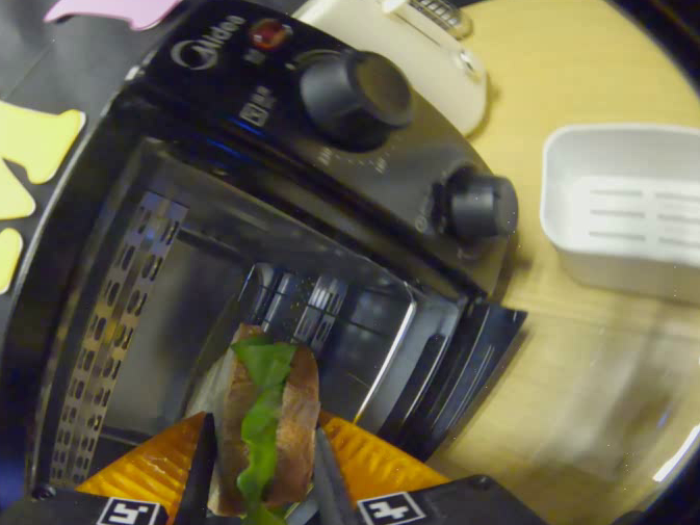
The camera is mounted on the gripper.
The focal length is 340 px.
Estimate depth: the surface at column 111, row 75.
I'd estimate 37.7 cm.
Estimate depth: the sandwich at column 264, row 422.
I'd estimate 10.2 cm.
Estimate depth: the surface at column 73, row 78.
I'd estimate 34.0 cm.
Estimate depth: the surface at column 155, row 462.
I'd estimate 7.1 cm.
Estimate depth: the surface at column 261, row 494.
I'd estimate 8.8 cm.
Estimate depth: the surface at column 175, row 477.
I'd estimate 6.6 cm.
